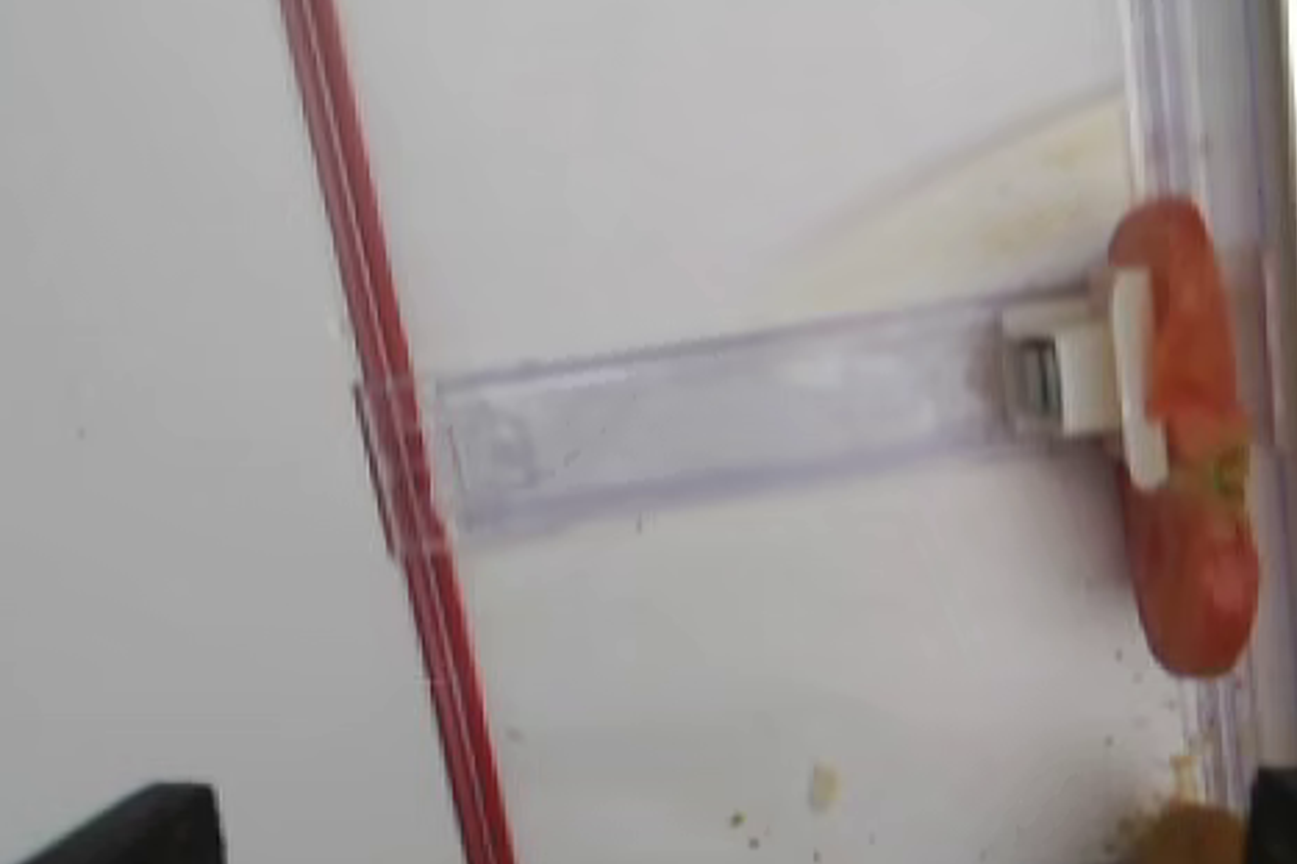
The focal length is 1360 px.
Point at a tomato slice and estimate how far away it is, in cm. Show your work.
Location: (1190, 537)
Edge pixels: (1165, 198), (1202, 677)
Size in the image = sqrt((1202 - 1165)^2 + (677 - 198)^2) = 480 px
True size ≈ 8.8 cm
Depth = focal length * true size / size in the image = 1360 * 8.8 / 480 = 24.9 cm
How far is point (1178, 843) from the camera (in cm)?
26.7
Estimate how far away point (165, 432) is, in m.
0.29
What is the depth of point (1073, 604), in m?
0.30
